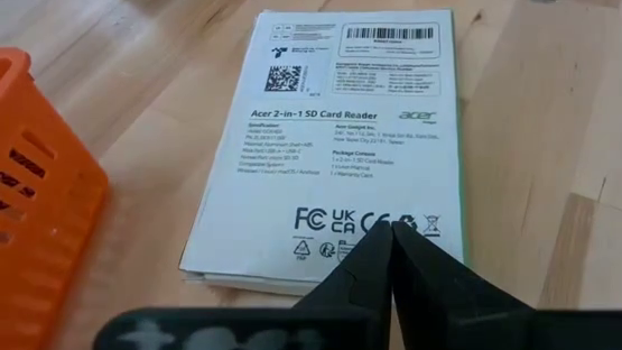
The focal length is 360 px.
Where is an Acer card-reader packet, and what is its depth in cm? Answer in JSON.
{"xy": [349, 139], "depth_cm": 13.3}
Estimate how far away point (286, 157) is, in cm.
13.2
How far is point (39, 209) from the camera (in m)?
0.113
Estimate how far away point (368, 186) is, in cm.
12.4
